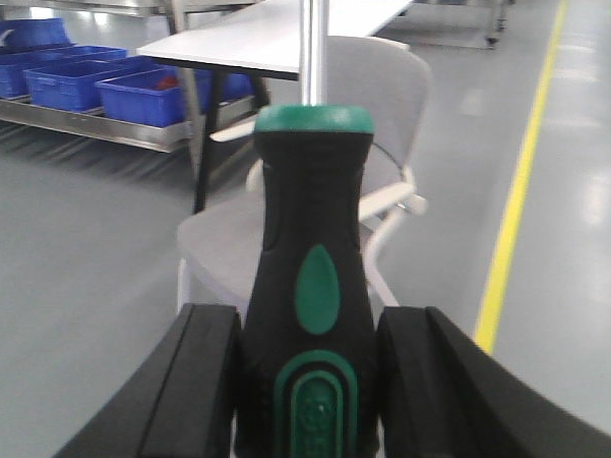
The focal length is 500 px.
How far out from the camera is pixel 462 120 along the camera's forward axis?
117.29 inches

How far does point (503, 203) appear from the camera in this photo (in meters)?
2.20

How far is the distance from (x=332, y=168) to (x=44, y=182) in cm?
269.0

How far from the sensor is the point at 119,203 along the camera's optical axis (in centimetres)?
228.2

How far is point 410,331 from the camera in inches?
4.04

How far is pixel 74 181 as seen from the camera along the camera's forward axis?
2456 millimetres

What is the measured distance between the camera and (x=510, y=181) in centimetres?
235.5

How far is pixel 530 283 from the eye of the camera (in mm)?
1755

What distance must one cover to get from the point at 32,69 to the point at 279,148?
8.700 feet

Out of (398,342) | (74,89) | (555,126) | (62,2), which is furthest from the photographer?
(555,126)

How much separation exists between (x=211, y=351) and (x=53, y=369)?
1.62 m

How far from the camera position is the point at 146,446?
0.235 feet

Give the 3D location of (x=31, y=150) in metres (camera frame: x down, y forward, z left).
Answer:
(-0.434, 2.780, 1.501)

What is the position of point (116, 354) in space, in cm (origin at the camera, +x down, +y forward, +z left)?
(37.5, 153.9, 56.5)

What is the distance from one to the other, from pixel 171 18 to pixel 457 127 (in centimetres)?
173.1

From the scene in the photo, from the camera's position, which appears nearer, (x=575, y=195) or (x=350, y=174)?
(x=350, y=174)

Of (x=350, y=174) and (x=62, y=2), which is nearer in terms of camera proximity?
(x=350, y=174)

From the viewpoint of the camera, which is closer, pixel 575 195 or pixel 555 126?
pixel 575 195

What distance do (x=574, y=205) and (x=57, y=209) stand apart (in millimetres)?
2265

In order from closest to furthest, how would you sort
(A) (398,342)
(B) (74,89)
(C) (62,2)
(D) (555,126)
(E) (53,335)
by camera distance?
(A) (398,342) → (E) (53,335) → (C) (62,2) → (B) (74,89) → (D) (555,126)

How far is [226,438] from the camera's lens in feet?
0.29

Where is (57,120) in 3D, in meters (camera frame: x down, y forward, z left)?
(-0.489, 2.277, 1.115)

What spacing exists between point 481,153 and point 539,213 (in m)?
0.59
